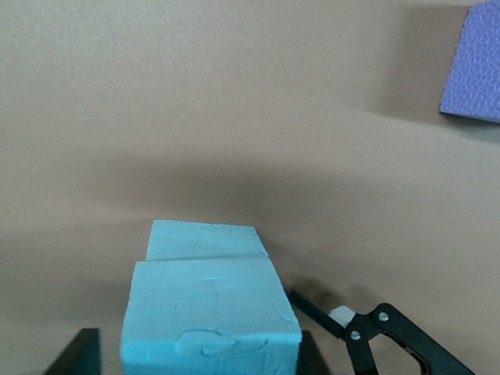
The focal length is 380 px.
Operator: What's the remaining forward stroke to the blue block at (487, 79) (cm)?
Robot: approximately 3.6 centimetres
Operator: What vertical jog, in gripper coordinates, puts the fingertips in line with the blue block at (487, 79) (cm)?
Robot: up: 12.1 centimetres
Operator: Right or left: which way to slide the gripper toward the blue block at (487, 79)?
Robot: right
